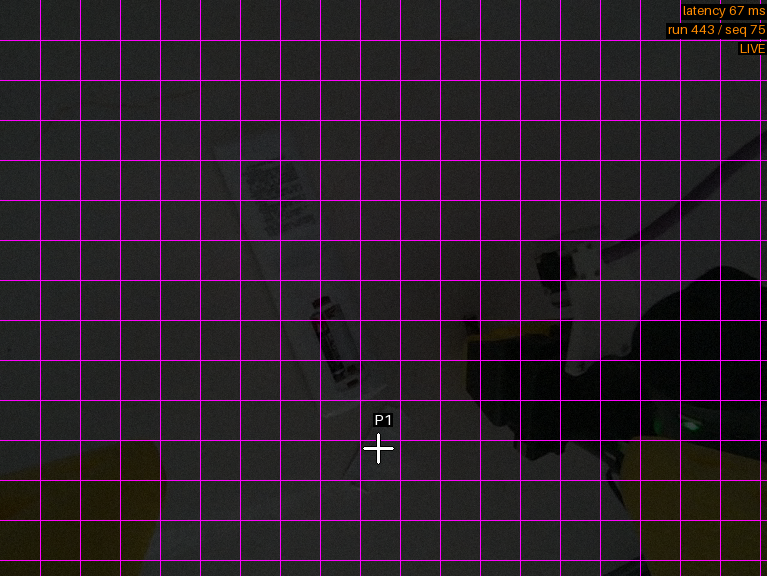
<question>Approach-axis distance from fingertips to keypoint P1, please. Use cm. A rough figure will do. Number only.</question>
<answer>18</answer>
